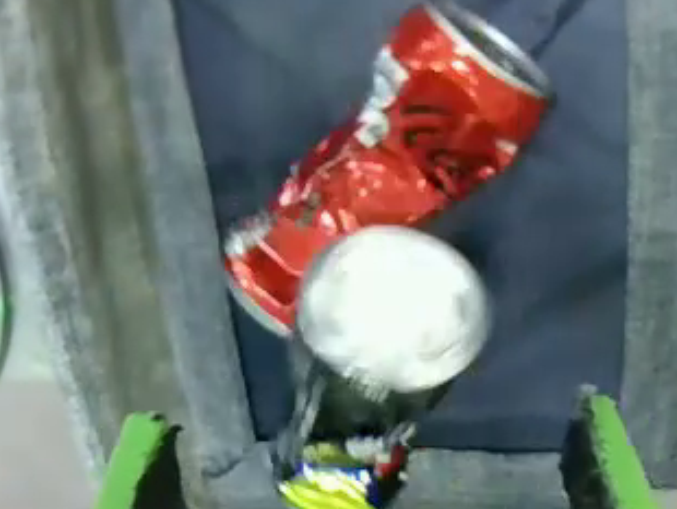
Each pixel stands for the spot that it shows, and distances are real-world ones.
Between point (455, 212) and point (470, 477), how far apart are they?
0.391 ft

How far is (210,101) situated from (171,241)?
0.062 m

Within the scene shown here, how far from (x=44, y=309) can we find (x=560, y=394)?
0.654ft

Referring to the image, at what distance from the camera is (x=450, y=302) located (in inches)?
8.97

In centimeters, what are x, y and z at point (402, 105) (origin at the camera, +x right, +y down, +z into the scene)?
(2.0, -4.6, 24.6)

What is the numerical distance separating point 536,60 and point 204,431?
0.710ft

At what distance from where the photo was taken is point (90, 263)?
278 mm

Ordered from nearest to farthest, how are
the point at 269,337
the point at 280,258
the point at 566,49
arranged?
the point at 566,49 → the point at 280,258 → the point at 269,337

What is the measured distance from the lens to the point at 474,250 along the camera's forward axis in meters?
0.294

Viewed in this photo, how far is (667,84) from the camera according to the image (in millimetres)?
247

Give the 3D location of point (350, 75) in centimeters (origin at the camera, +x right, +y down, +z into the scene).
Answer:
(0.4, -6.4, 27.9)

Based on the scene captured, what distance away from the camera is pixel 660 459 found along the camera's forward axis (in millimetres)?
291

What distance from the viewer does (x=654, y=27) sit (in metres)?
0.241

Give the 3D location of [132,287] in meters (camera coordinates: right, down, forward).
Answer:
(-0.082, 0.013, 0.309)

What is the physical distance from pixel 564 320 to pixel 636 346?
0.030 m

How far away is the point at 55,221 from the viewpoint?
25.5 centimetres

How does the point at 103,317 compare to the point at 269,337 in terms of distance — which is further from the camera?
the point at 269,337

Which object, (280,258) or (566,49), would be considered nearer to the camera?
(566,49)

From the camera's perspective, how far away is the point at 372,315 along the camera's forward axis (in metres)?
0.230

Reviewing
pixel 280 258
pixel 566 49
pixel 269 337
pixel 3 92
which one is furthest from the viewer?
pixel 269 337

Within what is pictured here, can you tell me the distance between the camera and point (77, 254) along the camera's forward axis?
26.5cm

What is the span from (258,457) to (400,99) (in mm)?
188
